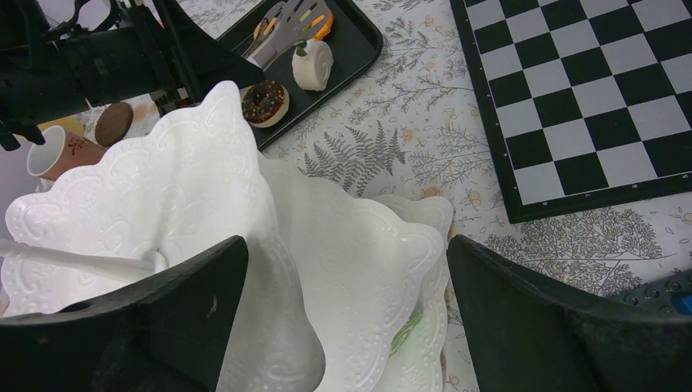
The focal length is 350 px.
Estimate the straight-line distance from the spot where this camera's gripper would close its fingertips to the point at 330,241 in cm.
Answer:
10.8

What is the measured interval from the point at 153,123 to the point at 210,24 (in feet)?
0.672

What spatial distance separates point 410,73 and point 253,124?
0.225 meters

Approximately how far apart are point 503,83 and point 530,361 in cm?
35.2

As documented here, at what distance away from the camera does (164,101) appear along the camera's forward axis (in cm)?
32.6

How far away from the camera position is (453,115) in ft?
1.328

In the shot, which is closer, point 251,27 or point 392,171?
point 392,171

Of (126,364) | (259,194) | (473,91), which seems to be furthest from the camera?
(473,91)

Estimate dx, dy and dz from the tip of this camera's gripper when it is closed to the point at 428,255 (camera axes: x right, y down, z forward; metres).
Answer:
(0.051, 0.017, 0.075)

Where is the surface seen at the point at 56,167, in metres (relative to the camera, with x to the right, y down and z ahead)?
(-0.419, -0.046, 0.500)

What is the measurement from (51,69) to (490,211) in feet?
1.300

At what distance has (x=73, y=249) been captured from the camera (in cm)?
18.0

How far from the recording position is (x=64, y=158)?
503mm

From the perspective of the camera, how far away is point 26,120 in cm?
26.6

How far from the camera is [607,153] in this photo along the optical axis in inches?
12.42

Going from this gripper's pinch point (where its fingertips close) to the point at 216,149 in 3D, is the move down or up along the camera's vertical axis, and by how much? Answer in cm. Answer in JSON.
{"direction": "up", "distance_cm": 4.3}

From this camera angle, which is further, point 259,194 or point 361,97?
point 361,97

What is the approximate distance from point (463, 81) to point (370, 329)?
31.4cm

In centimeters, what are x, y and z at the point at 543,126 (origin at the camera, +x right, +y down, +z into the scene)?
(19.1, -7.2, 34.4)

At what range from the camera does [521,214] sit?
32.8cm

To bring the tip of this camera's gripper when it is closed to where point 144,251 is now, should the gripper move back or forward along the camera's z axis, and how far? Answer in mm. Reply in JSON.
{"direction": "forward", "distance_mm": 18}

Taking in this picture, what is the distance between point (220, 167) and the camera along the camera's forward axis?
0.166m

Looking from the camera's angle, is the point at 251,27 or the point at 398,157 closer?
the point at 398,157

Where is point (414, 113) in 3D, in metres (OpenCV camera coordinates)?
(0.078, -0.105, 0.424)

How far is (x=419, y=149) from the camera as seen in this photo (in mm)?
407

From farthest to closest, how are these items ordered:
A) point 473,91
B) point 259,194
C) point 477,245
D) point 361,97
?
1. point 361,97
2. point 473,91
3. point 259,194
4. point 477,245
